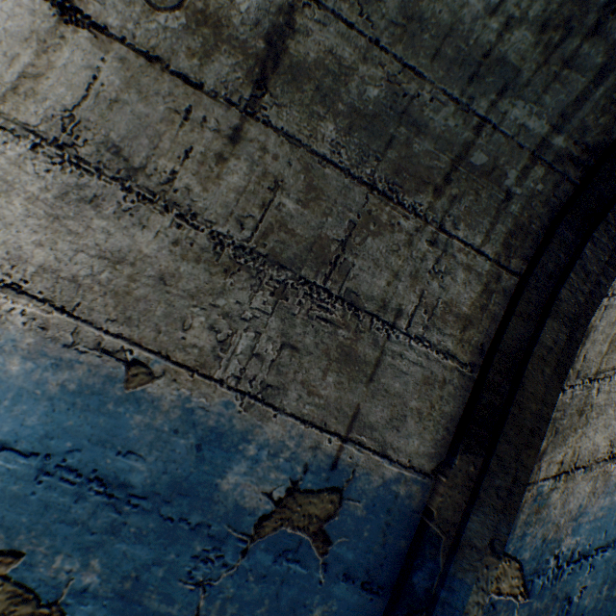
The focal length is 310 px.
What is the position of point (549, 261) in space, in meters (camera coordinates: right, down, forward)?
(0.73, -0.14, 0.94)

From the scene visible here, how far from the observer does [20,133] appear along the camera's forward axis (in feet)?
2.42

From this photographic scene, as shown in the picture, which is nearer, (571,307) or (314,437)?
(314,437)

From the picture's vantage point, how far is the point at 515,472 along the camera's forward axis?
0.92 m

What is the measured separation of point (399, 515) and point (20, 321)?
3.61 ft

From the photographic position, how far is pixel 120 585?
2.41ft

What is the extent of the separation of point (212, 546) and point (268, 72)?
1.24m

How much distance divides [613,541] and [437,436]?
0.75 metres

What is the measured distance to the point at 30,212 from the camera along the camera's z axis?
2.41 ft

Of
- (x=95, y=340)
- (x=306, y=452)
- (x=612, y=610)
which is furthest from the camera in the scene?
(x=612, y=610)

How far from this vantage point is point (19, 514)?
27.7 inches

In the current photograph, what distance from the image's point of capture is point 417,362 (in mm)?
911

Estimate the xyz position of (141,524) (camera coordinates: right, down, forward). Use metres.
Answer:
(-0.40, 0.53, 0.75)

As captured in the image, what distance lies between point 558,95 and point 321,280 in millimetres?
830

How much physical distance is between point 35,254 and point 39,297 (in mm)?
104

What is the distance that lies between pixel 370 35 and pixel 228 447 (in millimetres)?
1143

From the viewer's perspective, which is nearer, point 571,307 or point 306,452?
point 306,452

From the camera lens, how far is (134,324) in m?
0.77

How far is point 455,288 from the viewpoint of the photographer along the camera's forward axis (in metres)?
0.94

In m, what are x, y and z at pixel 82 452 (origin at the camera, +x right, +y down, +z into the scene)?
(-0.54, 0.34, 0.73)

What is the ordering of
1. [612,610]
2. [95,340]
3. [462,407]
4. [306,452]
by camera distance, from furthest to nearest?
[612,610] > [462,407] > [306,452] > [95,340]

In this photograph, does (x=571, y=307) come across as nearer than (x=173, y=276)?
No

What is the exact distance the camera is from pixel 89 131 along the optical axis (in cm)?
77
